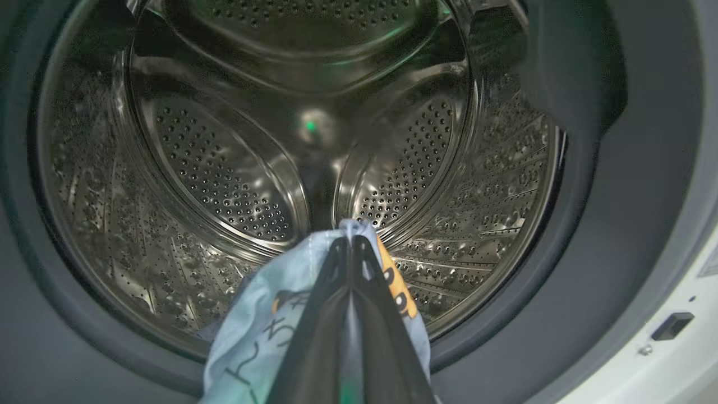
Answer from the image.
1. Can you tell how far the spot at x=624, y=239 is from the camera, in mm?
About 132 mm
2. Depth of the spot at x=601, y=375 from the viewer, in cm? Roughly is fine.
About 14 cm
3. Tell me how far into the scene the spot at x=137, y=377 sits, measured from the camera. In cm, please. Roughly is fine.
About 16 cm
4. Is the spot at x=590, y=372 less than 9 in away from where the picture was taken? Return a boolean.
True
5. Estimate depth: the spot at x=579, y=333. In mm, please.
About 150 mm
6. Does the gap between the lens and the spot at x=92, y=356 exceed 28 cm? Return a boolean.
False
